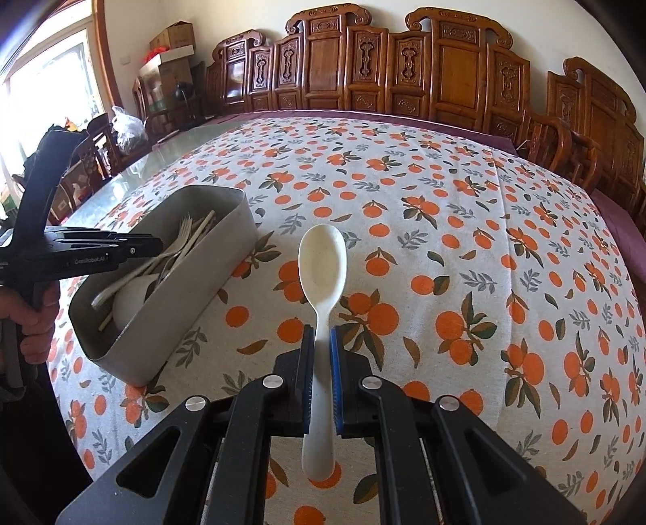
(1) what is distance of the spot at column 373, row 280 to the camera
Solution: 20.8 cm
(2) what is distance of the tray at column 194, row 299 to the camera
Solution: 18.8 cm
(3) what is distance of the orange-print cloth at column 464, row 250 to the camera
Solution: 22.0 cm
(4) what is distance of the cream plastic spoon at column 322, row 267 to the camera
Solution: 15.8 cm
